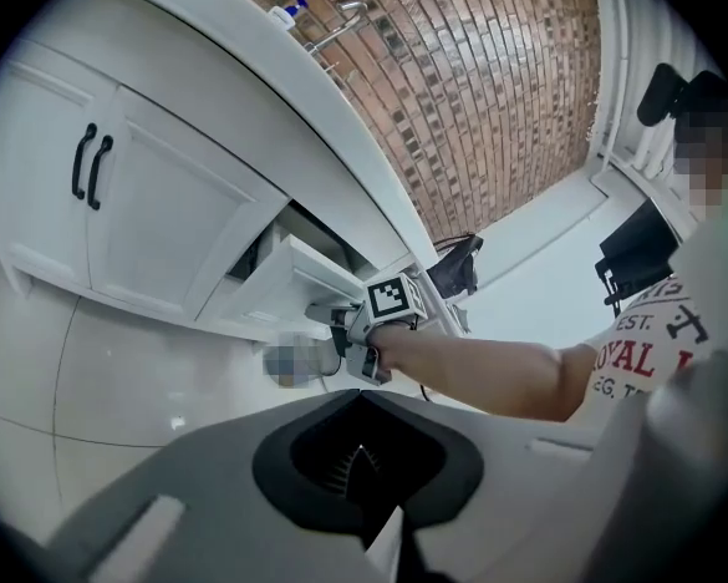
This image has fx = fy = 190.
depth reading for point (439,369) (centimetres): 21.1
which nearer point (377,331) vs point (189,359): point (377,331)
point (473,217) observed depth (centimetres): 117.4
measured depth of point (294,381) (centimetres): 76.6
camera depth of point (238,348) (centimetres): 68.2
